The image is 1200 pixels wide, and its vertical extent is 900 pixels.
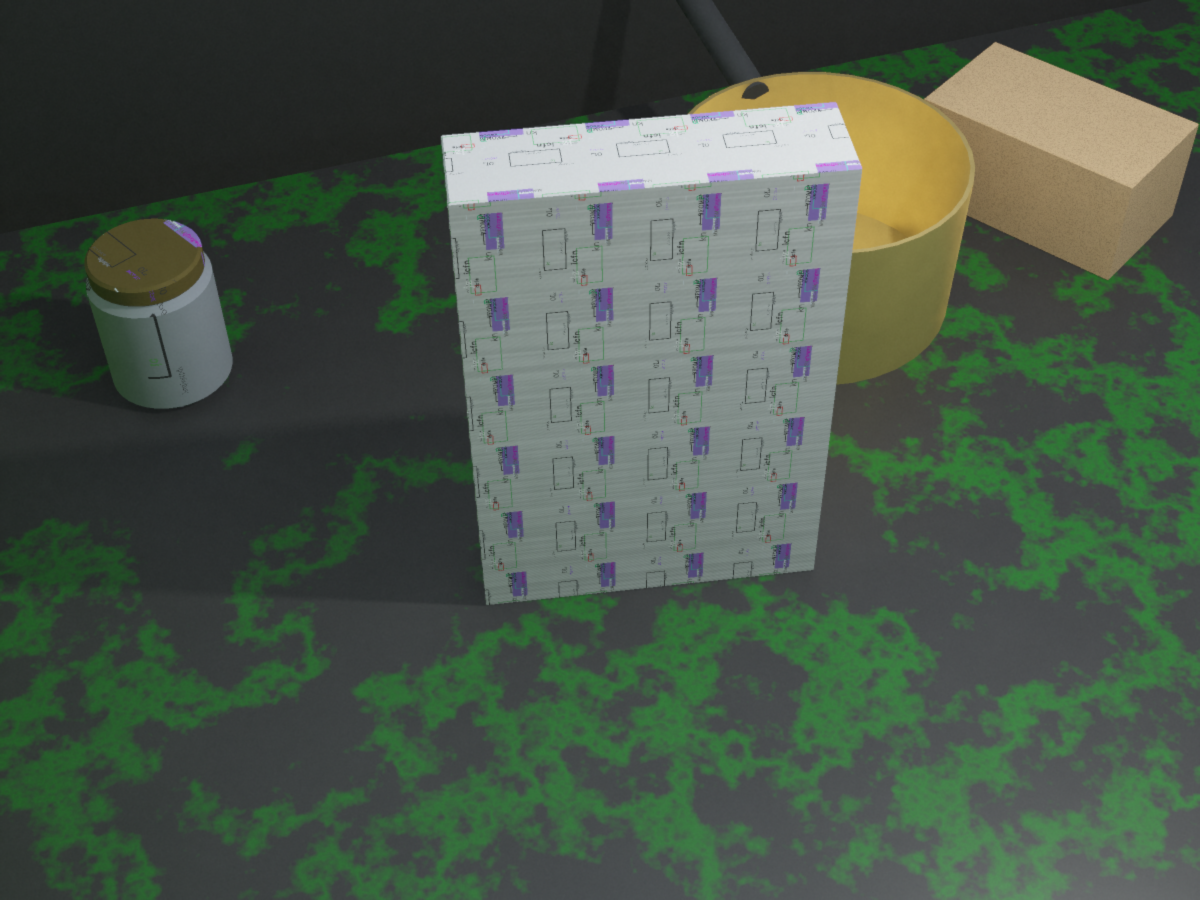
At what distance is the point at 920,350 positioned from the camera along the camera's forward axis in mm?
1146

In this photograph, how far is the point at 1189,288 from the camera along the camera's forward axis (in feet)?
3.910

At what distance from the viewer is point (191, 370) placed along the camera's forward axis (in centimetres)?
109.6

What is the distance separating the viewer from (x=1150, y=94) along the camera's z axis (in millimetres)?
1358

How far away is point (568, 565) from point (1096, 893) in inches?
13.26

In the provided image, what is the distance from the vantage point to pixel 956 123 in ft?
3.967

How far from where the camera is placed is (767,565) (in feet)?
3.301

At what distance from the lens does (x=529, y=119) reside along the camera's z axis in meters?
1.397

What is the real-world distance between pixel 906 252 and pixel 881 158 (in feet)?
0.568

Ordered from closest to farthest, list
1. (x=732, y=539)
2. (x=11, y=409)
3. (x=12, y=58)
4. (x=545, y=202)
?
(x=545, y=202) → (x=732, y=539) → (x=11, y=409) → (x=12, y=58)

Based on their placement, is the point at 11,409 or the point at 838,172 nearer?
the point at 838,172

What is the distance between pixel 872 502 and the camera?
105.4 centimetres

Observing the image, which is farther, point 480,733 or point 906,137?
point 906,137

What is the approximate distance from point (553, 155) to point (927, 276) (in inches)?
14.28

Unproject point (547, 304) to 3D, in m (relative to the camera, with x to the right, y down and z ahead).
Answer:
(-0.026, -0.072, 0.839)

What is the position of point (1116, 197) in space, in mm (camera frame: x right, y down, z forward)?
(352, -172, 1153)

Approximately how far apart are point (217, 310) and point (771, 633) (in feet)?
1.366

